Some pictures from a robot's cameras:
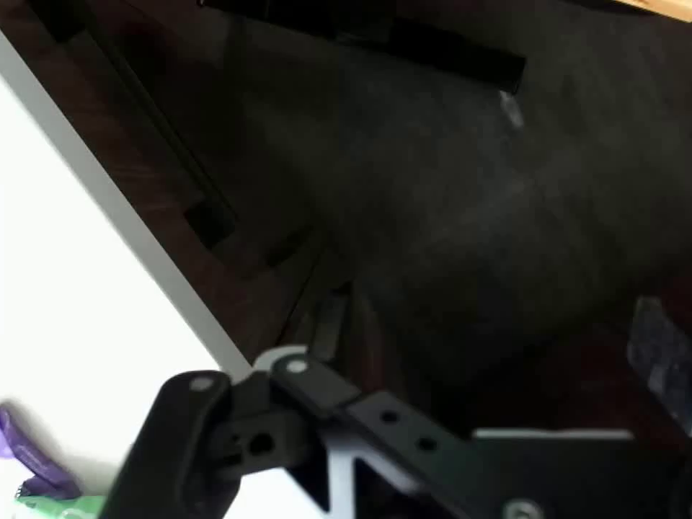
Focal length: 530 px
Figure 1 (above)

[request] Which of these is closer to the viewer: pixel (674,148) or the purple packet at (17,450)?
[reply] It's the purple packet at (17,450).
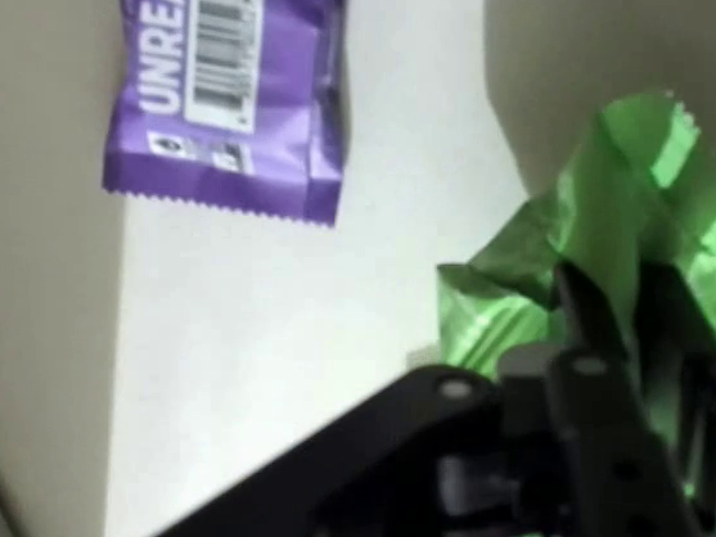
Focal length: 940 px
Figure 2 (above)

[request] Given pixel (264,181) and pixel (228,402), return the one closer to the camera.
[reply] Pixel (264,181).
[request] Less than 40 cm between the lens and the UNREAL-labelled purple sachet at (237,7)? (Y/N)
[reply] Y
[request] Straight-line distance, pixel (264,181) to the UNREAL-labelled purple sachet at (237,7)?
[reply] Roughly 3.6 cm in a straight line.
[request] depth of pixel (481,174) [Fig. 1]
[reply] That's 117.2 cm.
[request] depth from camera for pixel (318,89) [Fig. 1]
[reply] 115.4 cm.
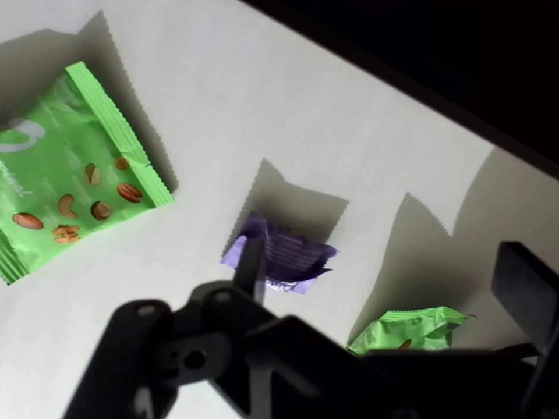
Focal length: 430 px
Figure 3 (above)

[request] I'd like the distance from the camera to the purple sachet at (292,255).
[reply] Roughly 27.6 cm from the viewpoint.
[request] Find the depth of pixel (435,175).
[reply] It's 28.8 cm away.
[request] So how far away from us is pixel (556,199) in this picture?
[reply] About 30.9 cm.
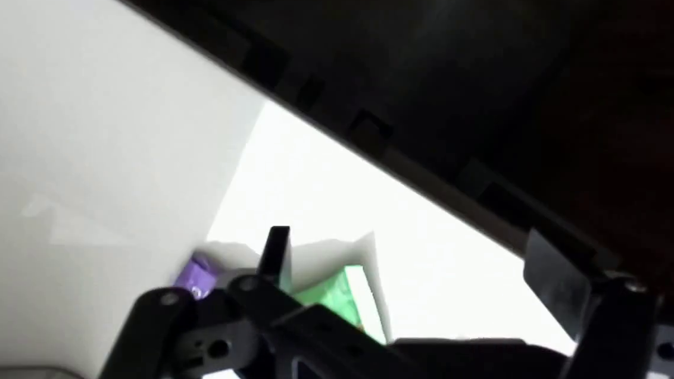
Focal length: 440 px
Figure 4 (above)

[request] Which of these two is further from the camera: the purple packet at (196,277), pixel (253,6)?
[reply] The farther one is pixel (253,6).
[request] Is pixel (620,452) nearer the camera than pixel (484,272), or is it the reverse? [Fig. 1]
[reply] Pixel (620,452) is the nearer one.
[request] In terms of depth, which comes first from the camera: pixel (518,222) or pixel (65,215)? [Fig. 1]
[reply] The nearer one is pixel (65,215).
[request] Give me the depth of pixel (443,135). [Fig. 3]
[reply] Around 27.8 cm.
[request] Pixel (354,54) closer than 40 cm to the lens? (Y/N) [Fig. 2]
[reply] Y
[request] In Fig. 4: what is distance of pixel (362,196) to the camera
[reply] Close to 30.5 cm.
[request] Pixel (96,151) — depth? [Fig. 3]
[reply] Maybe 23.8 cm.
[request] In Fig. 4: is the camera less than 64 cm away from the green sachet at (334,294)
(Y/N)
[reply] Y
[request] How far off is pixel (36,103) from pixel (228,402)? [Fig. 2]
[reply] My estimate is 7.9 cm.
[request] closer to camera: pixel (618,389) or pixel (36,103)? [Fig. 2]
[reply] Pixel (618,389) is closer.
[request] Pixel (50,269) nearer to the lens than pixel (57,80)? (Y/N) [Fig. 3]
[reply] N
